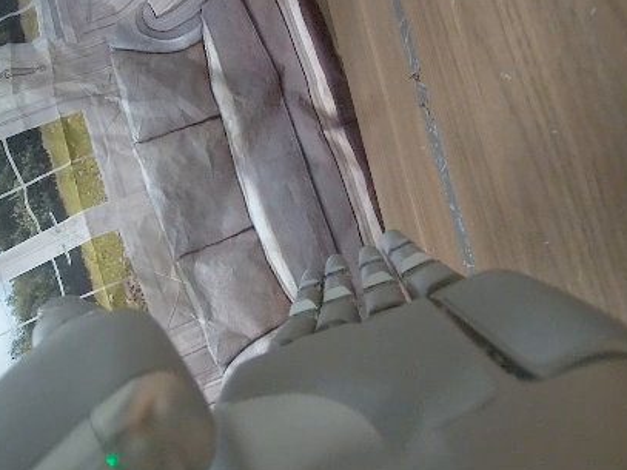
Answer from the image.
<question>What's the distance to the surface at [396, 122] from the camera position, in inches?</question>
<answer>Roughly 15.0 in</answer>
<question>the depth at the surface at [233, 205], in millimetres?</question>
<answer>Roughly 598 mm</answer>
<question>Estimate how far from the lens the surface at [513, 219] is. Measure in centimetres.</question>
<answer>Roughly 20.8 cm</answer>
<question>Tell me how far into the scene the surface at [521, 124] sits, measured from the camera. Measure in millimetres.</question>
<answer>Roughly 184 mm</answer>
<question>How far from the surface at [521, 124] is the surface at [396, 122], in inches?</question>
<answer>Roughly 8.1 in</answer>
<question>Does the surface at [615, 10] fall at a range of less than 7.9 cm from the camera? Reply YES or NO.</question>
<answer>NO</answer>
